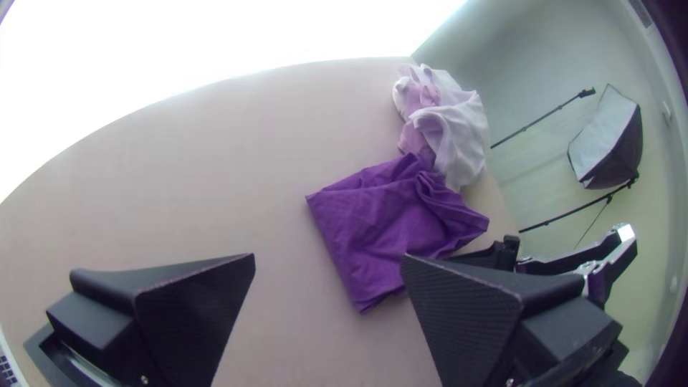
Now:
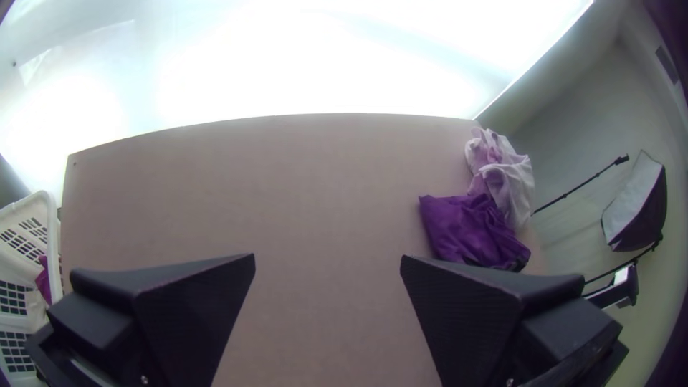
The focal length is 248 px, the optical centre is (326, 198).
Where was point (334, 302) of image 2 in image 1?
hidden
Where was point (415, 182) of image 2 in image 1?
[318, 149]
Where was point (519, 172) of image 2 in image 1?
[464, 113]
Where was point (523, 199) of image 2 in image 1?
[473, 146]
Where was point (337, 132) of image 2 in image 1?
[205, 110]
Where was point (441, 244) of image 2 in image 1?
[357, 230]
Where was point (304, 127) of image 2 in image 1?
[163, 116]
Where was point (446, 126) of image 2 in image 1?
[365, 67]
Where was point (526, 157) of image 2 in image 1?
[474, 93]
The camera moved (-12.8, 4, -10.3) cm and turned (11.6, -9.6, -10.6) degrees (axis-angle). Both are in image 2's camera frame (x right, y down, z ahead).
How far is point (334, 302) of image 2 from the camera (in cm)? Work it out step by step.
Match in image 1: hidden, so can't triangulate
Depth ≈ 33.6 cm
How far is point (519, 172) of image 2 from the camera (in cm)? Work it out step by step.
Match in image 1: (464, 113)
Lens distortion: too large to triangulate
Depth ≈ 50.1 cm
